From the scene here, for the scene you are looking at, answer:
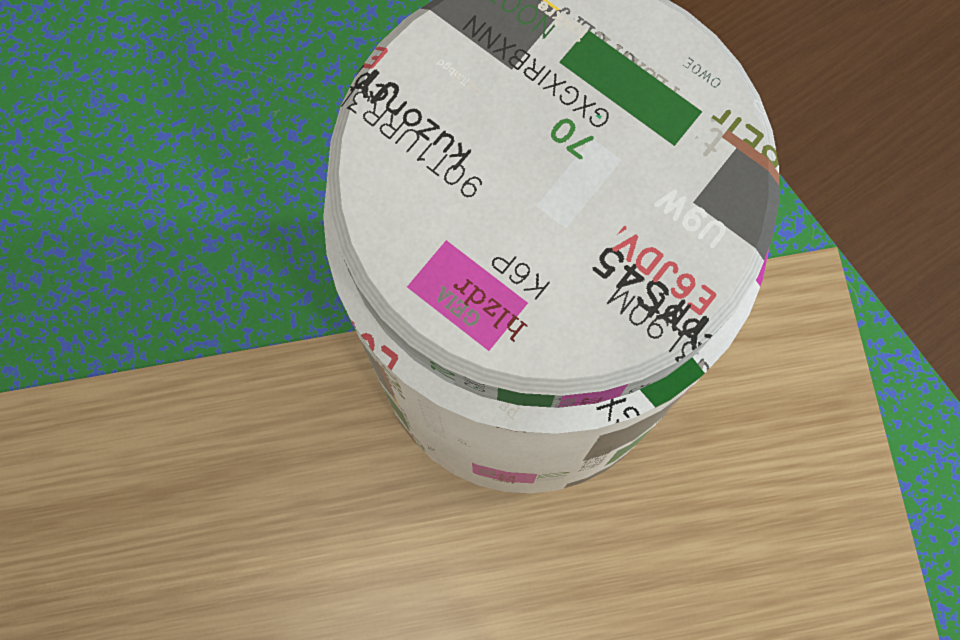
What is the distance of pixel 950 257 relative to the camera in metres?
1.188

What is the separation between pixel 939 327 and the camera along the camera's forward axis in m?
1.172

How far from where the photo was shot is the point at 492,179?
0.573 feet

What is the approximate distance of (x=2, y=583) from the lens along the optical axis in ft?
0.946

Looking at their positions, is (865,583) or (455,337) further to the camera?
(865,583)

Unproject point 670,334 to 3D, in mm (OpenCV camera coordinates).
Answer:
(27, 2, 169)

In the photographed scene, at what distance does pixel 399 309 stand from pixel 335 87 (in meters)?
0.164

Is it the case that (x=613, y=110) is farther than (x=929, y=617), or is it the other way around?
(x=929, y=617)

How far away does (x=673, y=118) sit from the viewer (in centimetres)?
17.7

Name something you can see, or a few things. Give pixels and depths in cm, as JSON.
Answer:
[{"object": "jar", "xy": [547, 226], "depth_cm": 17.3}]

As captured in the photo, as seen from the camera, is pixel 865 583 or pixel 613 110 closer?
pixel 613 110

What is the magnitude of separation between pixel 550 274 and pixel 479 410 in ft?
0.089

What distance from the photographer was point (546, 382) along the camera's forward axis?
0.168 metres

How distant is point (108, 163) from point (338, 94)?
0.209ft

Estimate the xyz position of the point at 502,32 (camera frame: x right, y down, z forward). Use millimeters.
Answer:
(3, -44, 180)

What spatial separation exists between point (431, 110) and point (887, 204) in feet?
3.645

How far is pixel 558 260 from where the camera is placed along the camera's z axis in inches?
6.76

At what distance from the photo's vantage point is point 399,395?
8.42 inches
